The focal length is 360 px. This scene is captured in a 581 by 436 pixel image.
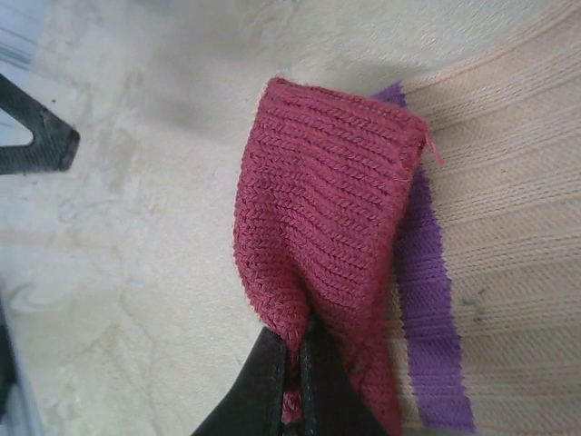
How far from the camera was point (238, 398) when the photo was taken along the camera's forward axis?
0.185 ft

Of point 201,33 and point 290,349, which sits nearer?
point 290,349

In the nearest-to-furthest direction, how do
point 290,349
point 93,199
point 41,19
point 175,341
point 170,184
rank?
point 290,349 < point 175,341 < point 170,184 < point 93,199 < point 41,19

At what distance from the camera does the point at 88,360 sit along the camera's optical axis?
22.0 centimetres

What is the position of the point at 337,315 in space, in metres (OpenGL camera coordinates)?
(0.012, -0.024, -0.085)

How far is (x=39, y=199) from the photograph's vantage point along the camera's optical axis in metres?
0.359

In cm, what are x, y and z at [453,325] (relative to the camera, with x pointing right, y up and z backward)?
(4.0, -2.6, -8.6)

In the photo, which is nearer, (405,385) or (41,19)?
(405,385)

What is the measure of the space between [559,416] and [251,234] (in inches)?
2.95

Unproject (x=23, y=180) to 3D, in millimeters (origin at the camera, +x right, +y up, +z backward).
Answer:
(-316, 42, -423)

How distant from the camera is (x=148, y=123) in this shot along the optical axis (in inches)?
8.67

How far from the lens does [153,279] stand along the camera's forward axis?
18.4 cm

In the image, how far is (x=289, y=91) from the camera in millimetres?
91

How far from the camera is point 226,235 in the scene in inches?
5.94

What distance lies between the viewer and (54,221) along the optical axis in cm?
31.2

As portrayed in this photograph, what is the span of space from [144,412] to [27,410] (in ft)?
0.597

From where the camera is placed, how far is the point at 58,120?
0.436 feet

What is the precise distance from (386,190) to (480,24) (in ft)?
0.186

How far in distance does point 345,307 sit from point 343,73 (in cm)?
8.2

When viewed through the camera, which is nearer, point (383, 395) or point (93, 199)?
point (383, 395)

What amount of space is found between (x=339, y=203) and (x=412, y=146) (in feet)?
0.067

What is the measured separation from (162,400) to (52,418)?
142 millimetres

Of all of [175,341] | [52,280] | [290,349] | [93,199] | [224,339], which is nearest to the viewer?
[290,349]
